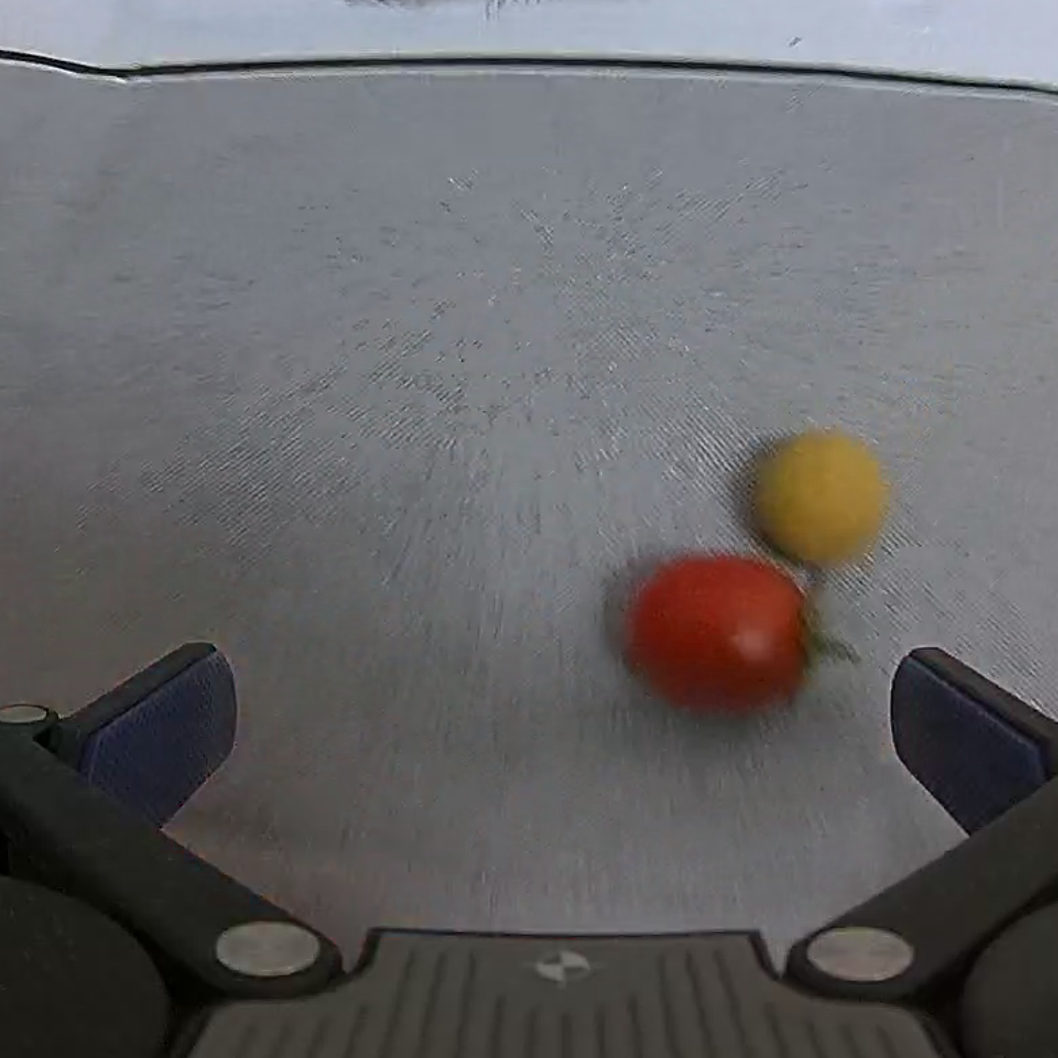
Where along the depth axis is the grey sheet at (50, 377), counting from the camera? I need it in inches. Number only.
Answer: 8.7
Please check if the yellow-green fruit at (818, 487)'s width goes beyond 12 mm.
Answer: Yep.
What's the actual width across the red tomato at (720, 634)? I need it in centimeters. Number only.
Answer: 3.4
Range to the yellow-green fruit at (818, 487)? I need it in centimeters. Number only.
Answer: 19.4
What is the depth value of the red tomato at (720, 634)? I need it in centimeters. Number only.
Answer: 17.6
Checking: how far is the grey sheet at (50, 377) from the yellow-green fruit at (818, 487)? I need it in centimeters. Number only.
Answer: 17.8
